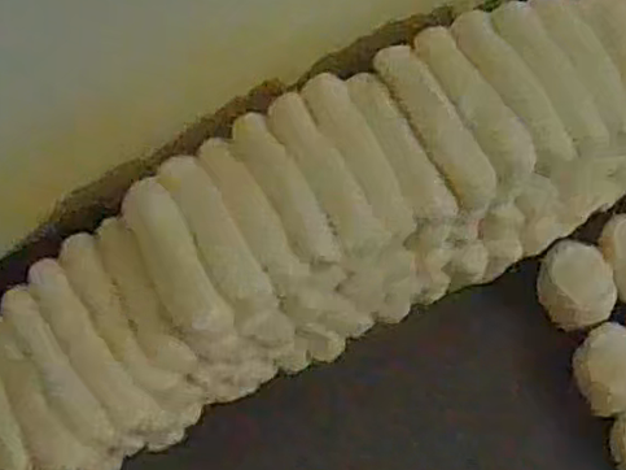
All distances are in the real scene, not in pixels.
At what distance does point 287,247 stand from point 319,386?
1.438ft

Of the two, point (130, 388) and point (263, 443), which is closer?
point (130, 388)

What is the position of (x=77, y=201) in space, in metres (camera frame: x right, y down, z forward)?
(-0.158, -0.022, 0.548)

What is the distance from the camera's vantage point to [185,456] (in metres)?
0.849

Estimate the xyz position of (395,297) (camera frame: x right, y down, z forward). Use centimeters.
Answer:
(5.9, 4.5, 57.9)

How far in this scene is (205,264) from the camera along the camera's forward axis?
49.1cm

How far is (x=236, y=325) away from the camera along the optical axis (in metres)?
0.501

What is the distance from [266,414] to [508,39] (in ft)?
1.678

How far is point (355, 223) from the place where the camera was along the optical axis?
1.604 ft

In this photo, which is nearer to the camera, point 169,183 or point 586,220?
point 169,183

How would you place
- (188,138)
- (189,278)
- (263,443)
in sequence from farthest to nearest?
(263,443) → (188,138) → (189,278)

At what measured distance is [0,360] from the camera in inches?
20.83

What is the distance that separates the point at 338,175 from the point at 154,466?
18.57 inches

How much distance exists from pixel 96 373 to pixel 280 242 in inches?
5.79

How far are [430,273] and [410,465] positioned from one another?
38.0 centimetres

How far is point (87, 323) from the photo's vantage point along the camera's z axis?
1.707ft

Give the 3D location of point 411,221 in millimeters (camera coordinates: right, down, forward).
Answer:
(61, -8, 503)

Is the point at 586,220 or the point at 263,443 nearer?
the point at 586,220

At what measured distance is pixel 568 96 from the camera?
0.514 metres

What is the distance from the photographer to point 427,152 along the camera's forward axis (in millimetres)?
502

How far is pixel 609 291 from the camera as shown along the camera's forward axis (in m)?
0.596

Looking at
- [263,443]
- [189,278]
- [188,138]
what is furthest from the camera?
[263,443]

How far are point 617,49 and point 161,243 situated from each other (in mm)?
325
